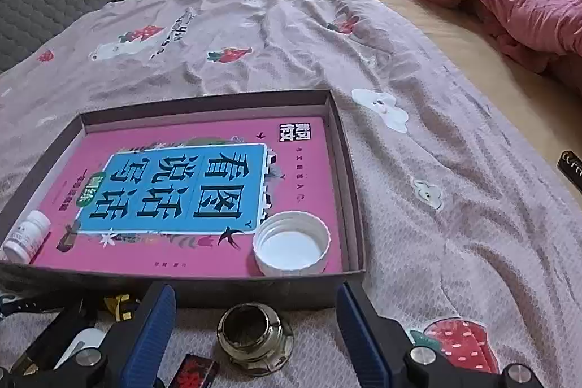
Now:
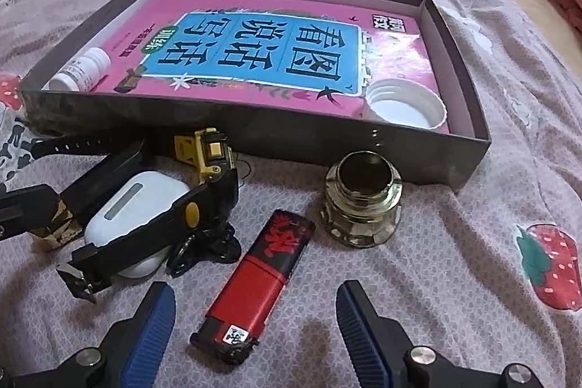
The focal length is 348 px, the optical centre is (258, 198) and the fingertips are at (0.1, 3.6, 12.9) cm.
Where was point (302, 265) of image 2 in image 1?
out of view
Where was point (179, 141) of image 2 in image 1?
[108, 302]
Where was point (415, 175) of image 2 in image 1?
[310, 303]
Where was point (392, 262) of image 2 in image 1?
out of view
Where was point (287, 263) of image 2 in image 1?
out of view
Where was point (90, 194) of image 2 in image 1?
[45, 354]
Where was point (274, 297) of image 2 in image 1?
out of view
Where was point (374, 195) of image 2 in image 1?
[253, 342]
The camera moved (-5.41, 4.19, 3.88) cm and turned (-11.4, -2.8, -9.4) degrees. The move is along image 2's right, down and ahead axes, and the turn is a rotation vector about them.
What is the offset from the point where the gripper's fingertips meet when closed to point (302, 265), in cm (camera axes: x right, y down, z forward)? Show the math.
Match in image 1: out of view, so can't triangulate
Depth by eye ≈ 15.9 cm
Right of the camera = (x - centre x) × depth / focal length = (302 - 258) × 15.9 / 348 = 2.0 cm
Down from the camera = (y - centre y) × depth / focal length = (265 - 198) × 15.9 / 348 = 3.1 cm
From the fingertips = (right, down, depth) - fingertips = (2.0, 3.1, 15.9) - (0.1, 3.6, 12.9) = (1.9, -0.5, 3.0) cm
Would the fingertips close on that exact spot? no
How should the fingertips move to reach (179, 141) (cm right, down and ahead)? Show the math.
Match in image 1: (108, 302)
Lens distortion: too large to triangulate
Depth by eye ≈ 18.9 cm
Right of the camera ≈ -4.4 cm
Down from the camera ≈ -3.2 cm
From the fingertips = (right, down, depth) - fingertips = (-4.4, -3.2, 18.9) - (0.1, 3.6, 12.9) = (-4.5, -6.8, 6.0) cm
Would the fingertips close on that exact spot? no
